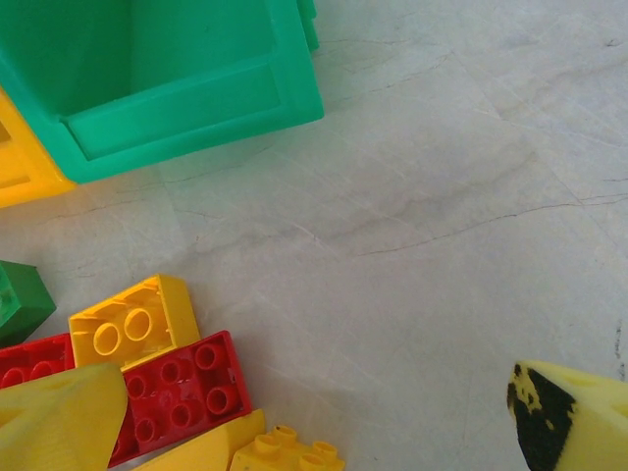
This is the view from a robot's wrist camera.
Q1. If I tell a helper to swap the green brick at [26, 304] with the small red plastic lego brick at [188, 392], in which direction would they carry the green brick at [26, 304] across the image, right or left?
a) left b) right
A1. b) right

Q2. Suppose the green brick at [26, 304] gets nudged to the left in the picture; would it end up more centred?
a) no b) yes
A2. a) no

